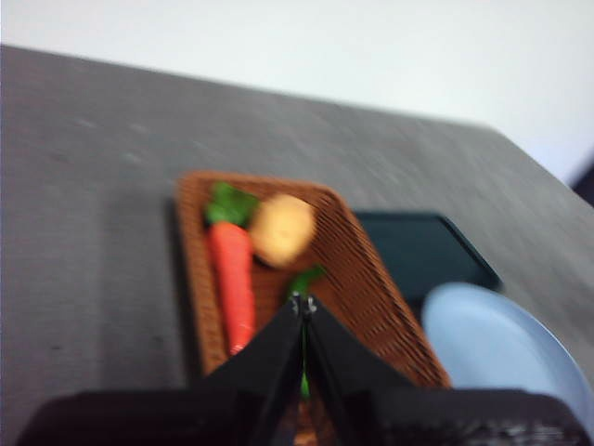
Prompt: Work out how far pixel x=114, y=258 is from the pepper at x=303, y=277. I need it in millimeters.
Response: 182 millimeters

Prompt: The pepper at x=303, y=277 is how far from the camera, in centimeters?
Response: 43.4 centimeters

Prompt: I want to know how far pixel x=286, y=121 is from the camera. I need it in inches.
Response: 29.1 inches

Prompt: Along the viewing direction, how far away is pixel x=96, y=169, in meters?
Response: 0.473 meters

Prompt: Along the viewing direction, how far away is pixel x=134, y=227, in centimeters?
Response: 43.0 centimeters

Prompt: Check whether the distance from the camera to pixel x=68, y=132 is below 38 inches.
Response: Yep

